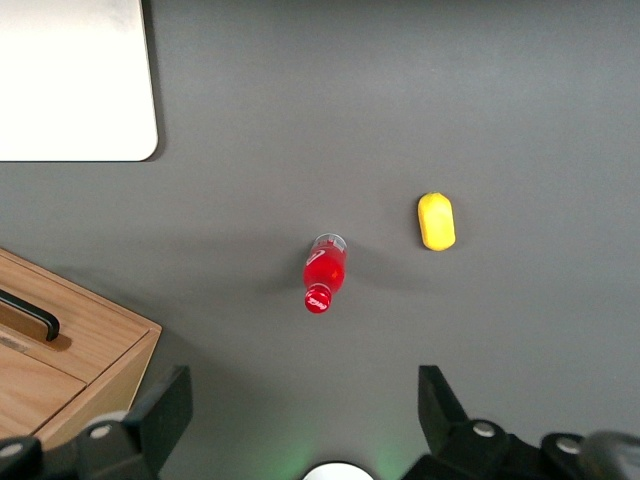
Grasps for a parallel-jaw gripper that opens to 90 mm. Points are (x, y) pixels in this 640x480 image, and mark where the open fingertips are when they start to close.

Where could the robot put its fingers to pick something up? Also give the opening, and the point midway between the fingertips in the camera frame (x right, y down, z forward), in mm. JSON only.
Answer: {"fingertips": [[298, 286], [340, 295]], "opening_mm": 49, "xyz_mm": [-6, 57, 436]}

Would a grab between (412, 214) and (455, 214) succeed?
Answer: Yes

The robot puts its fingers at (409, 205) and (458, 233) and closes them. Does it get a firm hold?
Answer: Yes

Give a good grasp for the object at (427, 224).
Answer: [[411, 223], [456, 215]]

